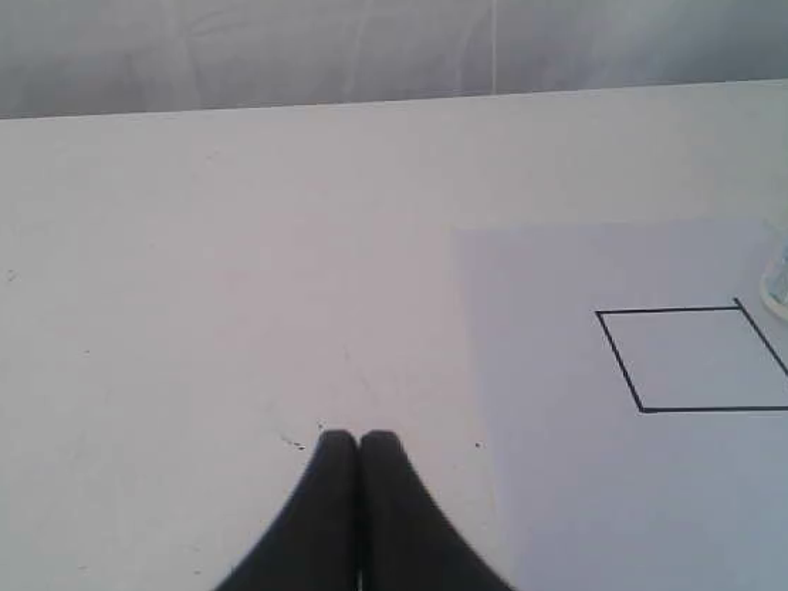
State whether the square at pixel 697,358 appears left or right of the gripper. Tell me briefly. Answer: Right, as far as I can tell.
Give me the depth of the square at pixel 697,358. Answer in inches. Tell me briefly. Answer: Roughly 14.3 inches.
